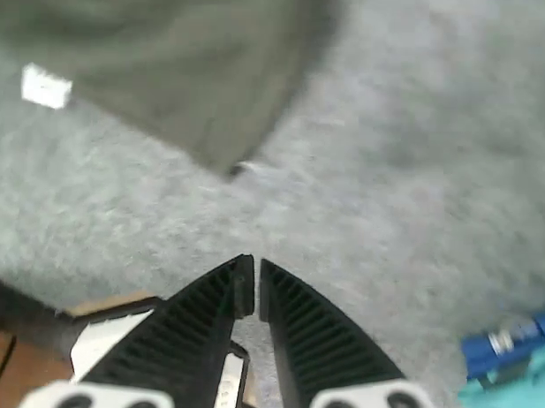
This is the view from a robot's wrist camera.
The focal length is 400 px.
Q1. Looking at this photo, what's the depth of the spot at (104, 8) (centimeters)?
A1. 15.1cm

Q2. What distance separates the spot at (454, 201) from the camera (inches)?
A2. 7.0in

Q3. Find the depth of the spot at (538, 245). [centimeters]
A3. 18.5cm

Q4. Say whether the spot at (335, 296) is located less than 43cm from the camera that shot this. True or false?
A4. true

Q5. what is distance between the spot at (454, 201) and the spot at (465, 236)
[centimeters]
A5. 2.1cm

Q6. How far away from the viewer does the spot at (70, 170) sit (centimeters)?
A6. 18.8cm

